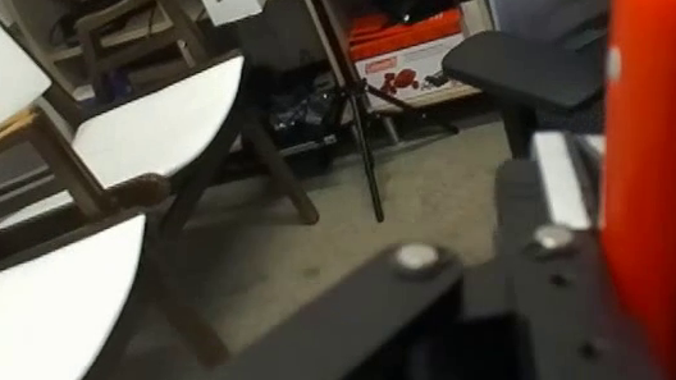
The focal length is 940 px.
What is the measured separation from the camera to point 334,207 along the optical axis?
2.333m

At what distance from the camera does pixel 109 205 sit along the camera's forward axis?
1624 millimetres

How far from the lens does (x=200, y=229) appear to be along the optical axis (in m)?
2.514

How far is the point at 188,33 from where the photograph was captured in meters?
2.167

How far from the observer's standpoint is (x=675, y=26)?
0.328ft

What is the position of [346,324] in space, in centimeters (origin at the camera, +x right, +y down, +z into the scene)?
(0.1, 1.5, 10.9)

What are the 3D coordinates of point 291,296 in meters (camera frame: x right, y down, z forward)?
(-0.098, 0.226, 2.077)

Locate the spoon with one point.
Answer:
(665,142)

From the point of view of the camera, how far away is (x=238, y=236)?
239.3 cm

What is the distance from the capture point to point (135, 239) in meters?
1.510

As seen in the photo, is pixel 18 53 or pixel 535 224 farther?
pixel 18 53

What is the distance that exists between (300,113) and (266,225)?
320 millimetres

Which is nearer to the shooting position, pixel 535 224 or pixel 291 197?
pixel 535 224

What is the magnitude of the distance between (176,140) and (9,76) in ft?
1.690

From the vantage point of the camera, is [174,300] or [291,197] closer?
[174,300]

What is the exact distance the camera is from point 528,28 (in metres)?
1.293

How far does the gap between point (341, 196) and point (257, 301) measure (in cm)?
39.3

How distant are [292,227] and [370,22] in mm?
570
